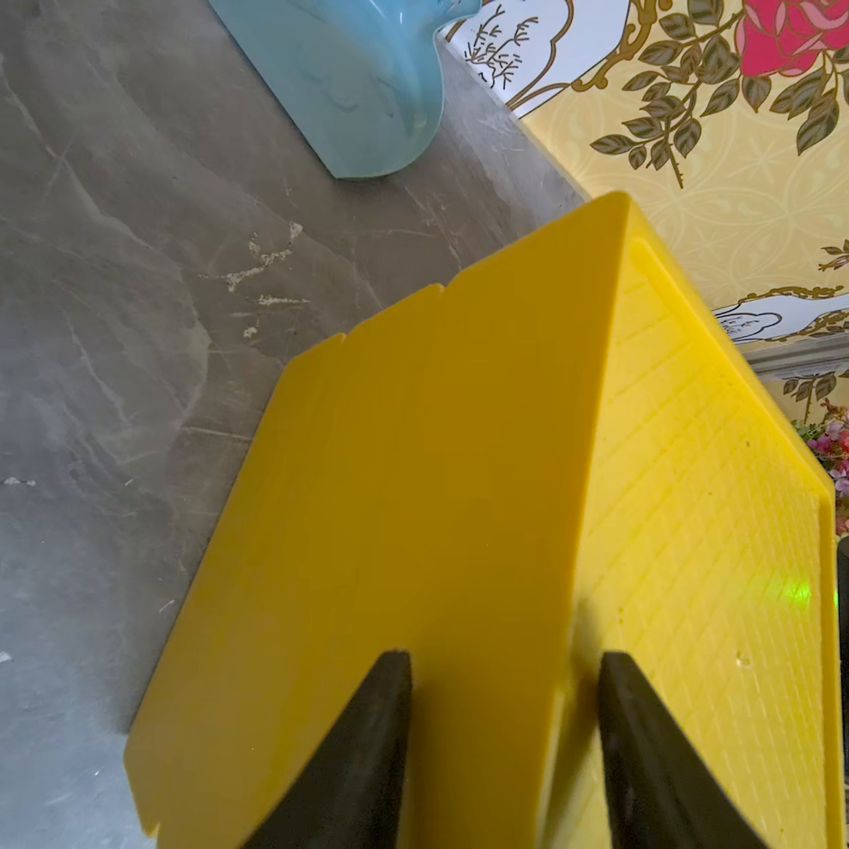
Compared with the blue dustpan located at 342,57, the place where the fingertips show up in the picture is lower.
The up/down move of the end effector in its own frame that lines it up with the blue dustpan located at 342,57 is 14 centimetres up.
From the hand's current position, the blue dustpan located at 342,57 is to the left.
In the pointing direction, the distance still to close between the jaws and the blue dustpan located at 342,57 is 32 centimetres.
